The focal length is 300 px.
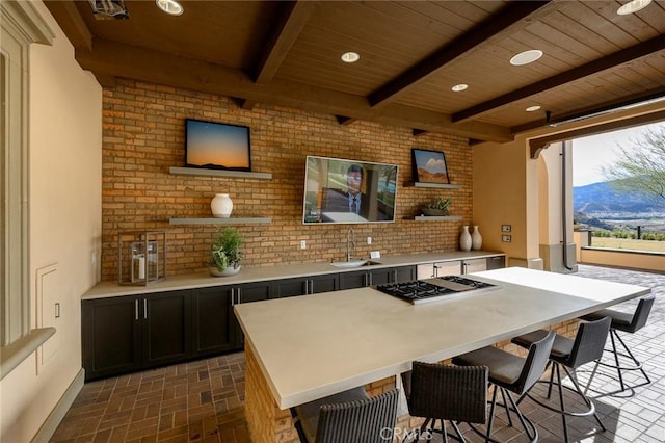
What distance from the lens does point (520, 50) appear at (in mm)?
2719

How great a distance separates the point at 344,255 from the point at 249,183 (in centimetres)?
175

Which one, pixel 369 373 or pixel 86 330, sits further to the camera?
pixel 86 330

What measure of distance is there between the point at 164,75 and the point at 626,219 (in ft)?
43.3

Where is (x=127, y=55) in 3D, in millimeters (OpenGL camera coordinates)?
(-1774, 1433, -2588)

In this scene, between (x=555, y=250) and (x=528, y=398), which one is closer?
(x=528, y=398)

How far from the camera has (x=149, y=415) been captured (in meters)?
2.28

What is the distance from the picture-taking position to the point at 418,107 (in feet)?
13.8

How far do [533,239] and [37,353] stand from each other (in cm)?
613

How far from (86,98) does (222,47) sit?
1.33 m

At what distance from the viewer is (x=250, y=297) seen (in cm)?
324

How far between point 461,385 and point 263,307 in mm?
1299

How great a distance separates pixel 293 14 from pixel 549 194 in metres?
7.31

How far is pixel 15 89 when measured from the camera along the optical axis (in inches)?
62.2

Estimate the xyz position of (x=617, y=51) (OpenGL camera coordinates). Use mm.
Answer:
(2615, 1558, -2744)

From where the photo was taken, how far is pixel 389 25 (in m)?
2.36

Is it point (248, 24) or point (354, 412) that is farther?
point (248, 24)

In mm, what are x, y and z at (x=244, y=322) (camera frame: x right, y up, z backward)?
(-528, -610, -1801)

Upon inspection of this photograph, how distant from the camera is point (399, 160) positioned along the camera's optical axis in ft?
16.4

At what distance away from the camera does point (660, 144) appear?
7.71 meters

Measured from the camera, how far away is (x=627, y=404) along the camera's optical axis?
2.39 m

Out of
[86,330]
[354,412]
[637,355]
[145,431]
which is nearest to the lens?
[354,412]

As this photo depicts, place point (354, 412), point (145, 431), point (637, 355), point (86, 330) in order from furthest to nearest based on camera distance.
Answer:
point (637, 355) → point (86, 330) → point (145, 431) → point (354, 412)
